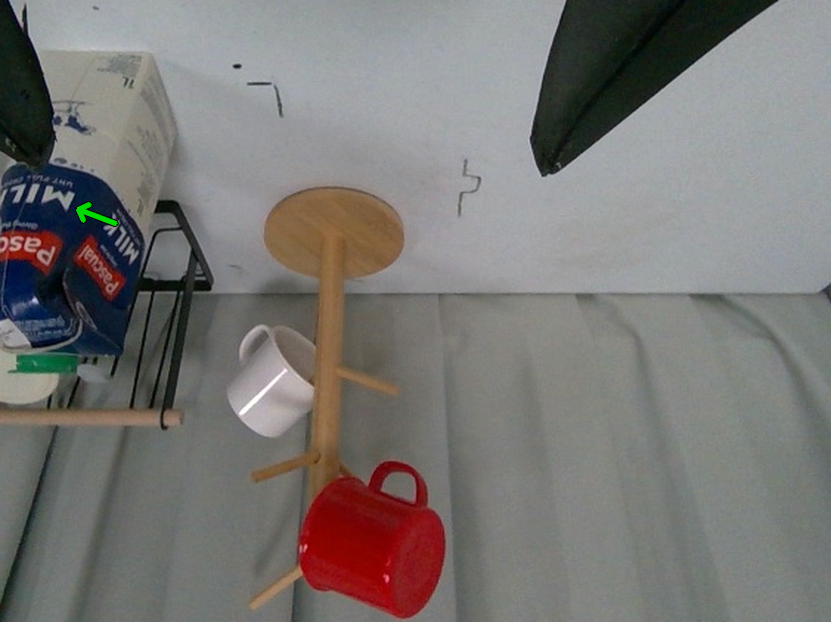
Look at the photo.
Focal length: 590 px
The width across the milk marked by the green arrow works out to nine centimetres.
